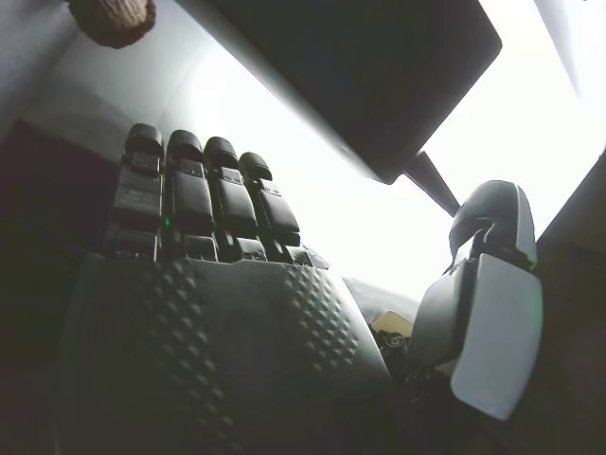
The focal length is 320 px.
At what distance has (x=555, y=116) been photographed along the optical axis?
0.565 meters

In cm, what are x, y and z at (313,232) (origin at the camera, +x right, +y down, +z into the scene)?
(0.2, -3.0, 54.5)

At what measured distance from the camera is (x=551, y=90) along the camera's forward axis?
546mm

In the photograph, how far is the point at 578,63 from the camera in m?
0.542

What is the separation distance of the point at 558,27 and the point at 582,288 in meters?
1.639

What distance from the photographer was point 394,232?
585 millimetres

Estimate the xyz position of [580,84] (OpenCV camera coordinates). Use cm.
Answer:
(49.7, -30.6, 56.2)

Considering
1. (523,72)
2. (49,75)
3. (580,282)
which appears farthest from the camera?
(580,282)

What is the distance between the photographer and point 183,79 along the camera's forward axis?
0.392 meters

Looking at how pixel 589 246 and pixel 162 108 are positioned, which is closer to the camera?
pixel 162 108

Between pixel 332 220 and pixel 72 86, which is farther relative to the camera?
pixel 332 220

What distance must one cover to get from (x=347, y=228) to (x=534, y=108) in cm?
39.7

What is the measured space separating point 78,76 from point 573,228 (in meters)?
2.313

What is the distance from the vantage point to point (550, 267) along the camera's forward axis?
1.795m

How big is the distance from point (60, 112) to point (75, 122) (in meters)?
0.019

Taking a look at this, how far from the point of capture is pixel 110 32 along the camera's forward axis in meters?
0.260

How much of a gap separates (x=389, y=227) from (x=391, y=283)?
120mm

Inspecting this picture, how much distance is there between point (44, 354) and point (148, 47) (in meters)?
0.477

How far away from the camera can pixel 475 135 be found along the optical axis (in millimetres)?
542

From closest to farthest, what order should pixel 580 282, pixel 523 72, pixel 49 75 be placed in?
pixel 49 75 < pixel 523 72 < pixel 580 282

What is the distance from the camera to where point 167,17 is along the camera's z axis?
14.23 inches

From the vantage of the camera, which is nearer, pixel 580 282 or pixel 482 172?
pixel 482 172

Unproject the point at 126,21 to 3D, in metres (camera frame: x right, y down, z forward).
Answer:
(-0.158, -0.194, 0.259)
